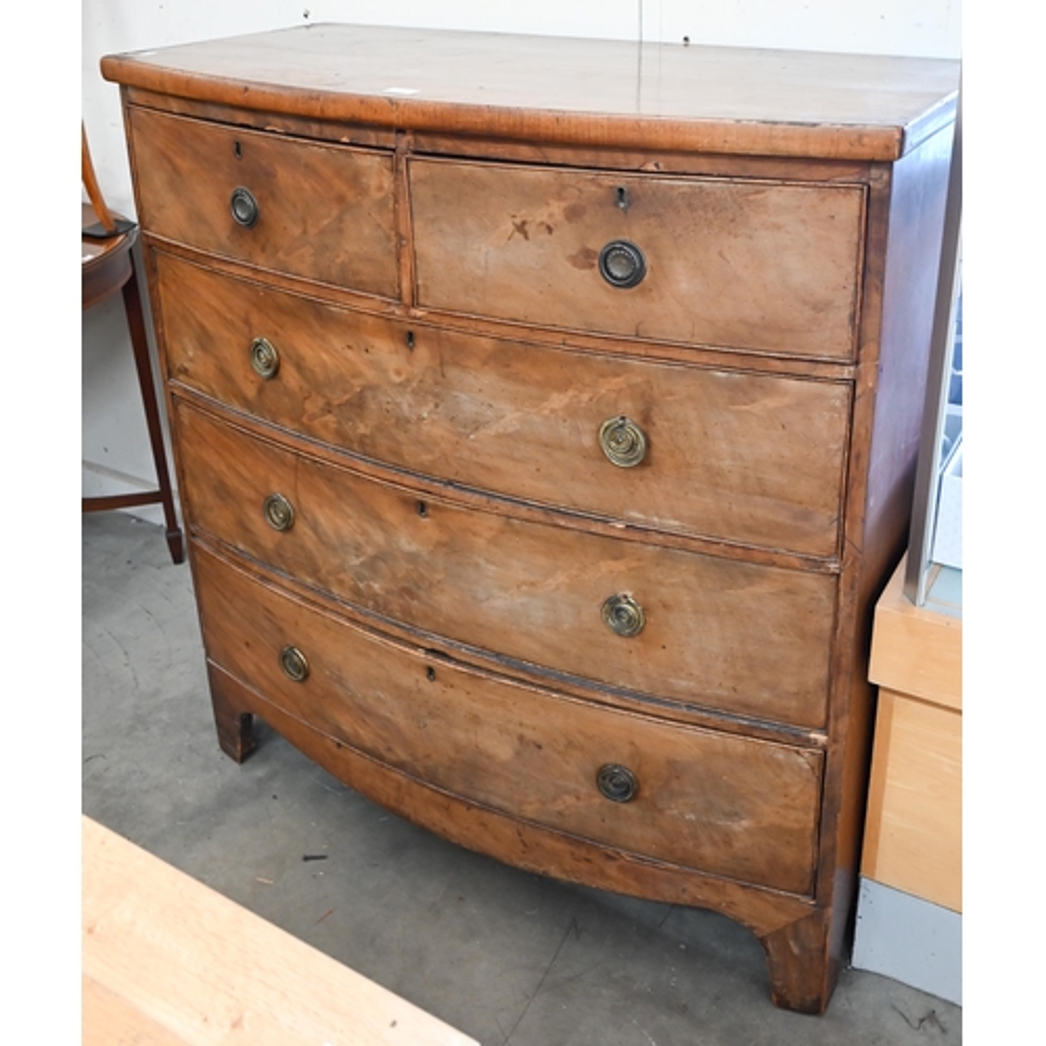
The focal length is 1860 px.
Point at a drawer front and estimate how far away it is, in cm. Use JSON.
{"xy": [521, 413], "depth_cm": 212.5}
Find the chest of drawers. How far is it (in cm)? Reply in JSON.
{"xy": [555, 436], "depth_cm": 211.4}
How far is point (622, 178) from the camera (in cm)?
194.1
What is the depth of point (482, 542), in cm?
223.7
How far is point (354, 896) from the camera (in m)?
2.599
